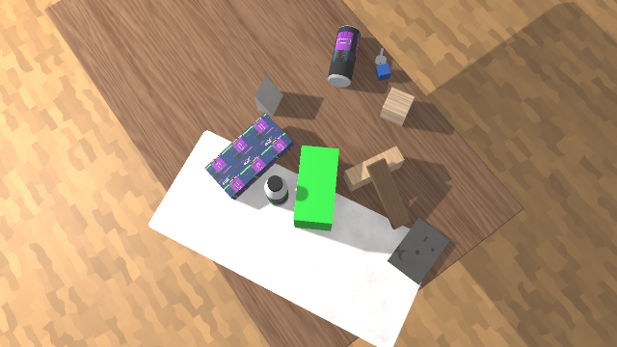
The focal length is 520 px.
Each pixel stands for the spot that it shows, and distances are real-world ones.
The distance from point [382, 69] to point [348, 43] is 3.8 inches.
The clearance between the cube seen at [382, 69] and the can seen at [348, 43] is 2.0 inches.
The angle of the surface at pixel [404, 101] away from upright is 90 deg.
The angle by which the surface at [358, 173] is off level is 0 deg.
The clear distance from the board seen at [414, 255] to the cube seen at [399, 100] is 8.3 inches.
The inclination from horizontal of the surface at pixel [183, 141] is 0 deg.
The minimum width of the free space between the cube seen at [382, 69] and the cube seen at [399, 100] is 1.8 inches.
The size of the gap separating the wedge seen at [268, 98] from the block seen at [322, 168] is 4.7 inches.
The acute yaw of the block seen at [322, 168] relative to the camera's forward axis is 7 deg.
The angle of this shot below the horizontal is 73 deg.
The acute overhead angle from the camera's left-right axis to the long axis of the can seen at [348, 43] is 78 deg.
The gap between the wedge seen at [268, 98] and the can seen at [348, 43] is 4.2 inches.
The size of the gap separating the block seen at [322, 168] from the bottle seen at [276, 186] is 0.8 inches.
